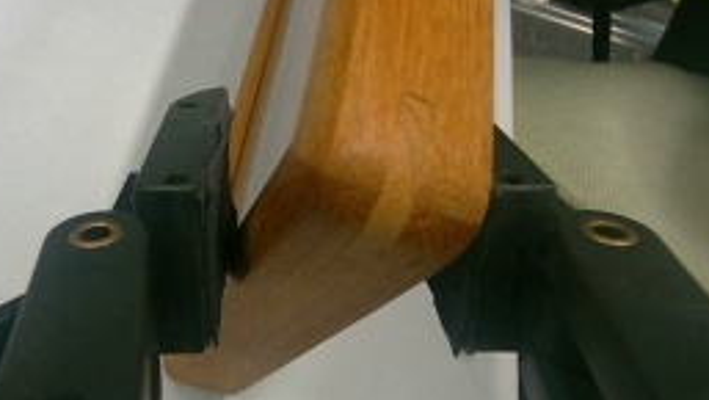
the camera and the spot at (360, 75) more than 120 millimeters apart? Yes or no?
no
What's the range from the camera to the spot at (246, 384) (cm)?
15.6 centimeters
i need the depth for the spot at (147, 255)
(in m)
0.072 meters
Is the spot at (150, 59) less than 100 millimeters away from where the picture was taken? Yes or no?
no
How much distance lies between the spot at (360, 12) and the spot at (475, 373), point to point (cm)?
14.0 centimeters
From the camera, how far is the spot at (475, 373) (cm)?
18.9 centimeters
